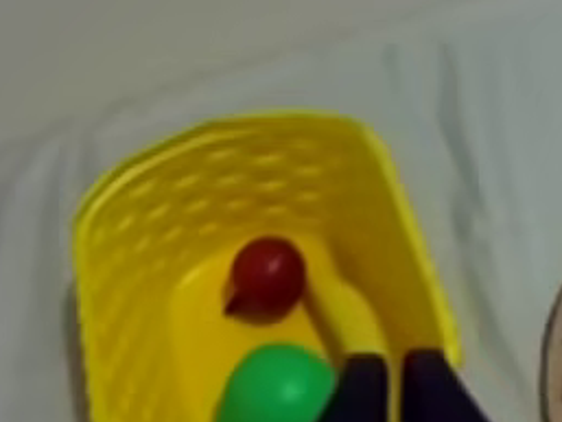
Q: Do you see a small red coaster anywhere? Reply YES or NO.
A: NO.
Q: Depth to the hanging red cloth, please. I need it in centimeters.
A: I can't see the hanging red cloth here.
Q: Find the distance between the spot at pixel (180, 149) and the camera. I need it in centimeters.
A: Approximately 52.0 centimeters.
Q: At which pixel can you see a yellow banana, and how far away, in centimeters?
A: (346, 318), 53.2 centimeters
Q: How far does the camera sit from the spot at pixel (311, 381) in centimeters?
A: Its depth is about 46.4 centimeters.
